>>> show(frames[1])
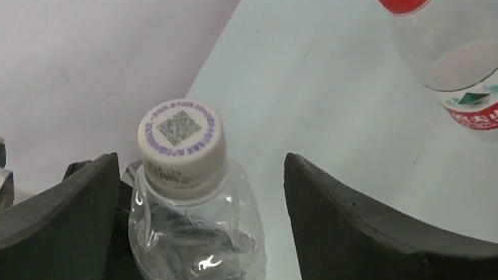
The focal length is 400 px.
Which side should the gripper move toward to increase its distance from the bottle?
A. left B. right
A. left
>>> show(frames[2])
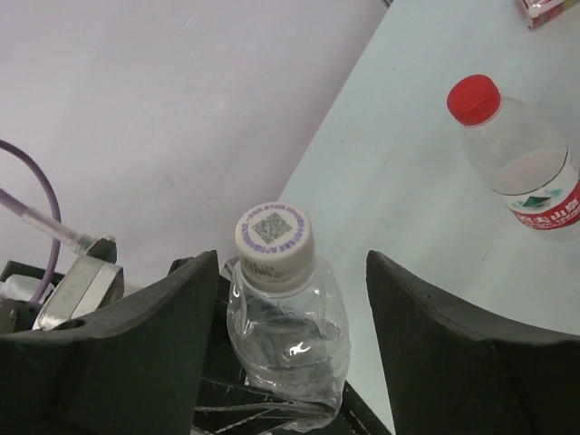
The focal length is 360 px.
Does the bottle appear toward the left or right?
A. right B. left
A. right
